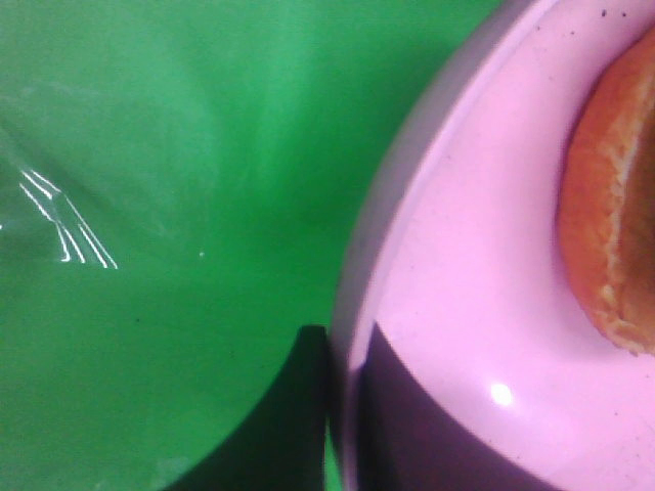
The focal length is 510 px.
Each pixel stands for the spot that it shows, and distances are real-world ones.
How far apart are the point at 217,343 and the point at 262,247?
0.046 meters

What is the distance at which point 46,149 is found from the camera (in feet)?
0.546

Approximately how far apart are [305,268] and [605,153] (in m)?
0.133

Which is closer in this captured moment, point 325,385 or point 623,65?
point 325,385

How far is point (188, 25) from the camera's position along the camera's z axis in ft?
0.569

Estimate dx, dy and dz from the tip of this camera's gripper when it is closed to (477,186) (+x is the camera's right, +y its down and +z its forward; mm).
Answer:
(36, -41, 3)

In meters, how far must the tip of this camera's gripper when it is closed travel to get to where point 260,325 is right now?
0.110

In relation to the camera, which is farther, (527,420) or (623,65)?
(527,420)

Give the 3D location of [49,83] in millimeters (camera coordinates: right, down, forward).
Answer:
(-87, -45, 161)

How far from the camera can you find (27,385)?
185mm

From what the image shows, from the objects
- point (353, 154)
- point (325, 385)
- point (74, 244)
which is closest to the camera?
point (325, 385)

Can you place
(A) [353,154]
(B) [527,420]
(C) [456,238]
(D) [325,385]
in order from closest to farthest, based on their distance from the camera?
1. (D) [325,385]
2. (C) [456,238]
3. (B) [527,420]
4. (A) [353,154]

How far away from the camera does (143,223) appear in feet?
0.616

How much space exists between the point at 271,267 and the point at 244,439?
150 mm

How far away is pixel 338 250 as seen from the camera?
23.2 cm

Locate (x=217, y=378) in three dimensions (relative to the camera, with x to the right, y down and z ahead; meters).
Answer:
(-0.048, 0.066, 0.224)

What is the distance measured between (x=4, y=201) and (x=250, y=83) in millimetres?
90

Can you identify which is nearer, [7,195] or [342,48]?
[7,195]

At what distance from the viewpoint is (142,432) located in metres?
0.214

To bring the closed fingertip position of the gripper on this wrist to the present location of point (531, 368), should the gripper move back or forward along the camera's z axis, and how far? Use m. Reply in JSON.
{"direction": "forward", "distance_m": 0.025}

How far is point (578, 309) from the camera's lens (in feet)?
0.482

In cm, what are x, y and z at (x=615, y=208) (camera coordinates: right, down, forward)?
(7.0, -0.5, 12.6)

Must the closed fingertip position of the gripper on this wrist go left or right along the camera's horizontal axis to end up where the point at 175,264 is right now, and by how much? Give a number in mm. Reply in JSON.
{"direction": "left", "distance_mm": 59}

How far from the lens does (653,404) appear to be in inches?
6.15

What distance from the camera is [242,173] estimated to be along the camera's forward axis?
0.199 metres

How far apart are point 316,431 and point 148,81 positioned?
0.140 m

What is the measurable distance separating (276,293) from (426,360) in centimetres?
10.8
